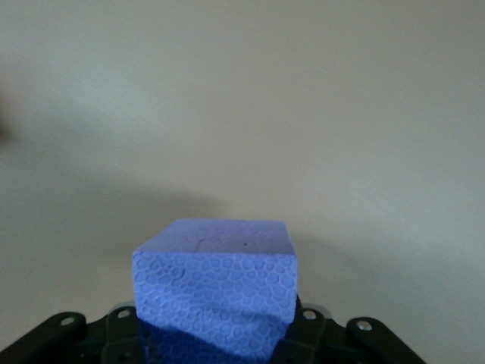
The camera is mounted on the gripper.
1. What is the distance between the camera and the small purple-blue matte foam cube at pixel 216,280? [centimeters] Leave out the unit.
10.7
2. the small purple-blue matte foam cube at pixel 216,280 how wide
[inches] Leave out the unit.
2.4
